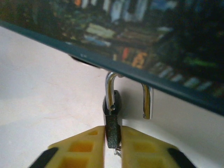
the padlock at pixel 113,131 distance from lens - 86 millimeters
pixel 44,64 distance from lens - 172 millimeters
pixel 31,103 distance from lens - 196 millimeters
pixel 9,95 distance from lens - 231 millimeters
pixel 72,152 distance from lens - 60 millimeters
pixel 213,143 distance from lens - 85 millimeters
